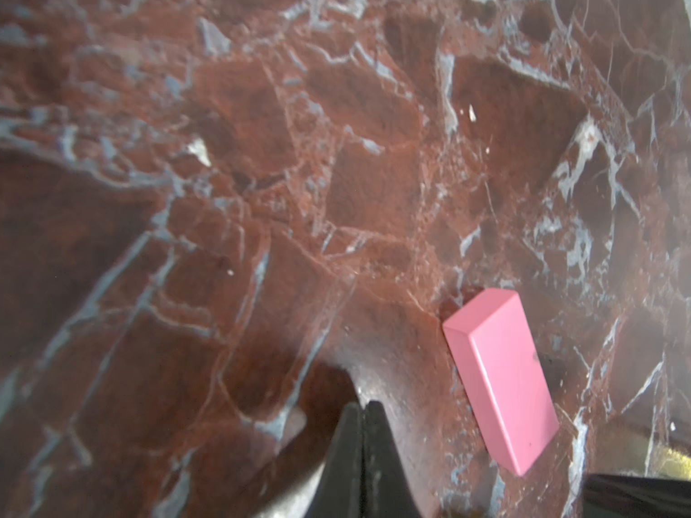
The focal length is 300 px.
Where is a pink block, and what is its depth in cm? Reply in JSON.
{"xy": [488, 335], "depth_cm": 10.8}
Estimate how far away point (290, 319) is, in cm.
9.1
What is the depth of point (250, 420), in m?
0.09
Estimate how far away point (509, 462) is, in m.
0.12
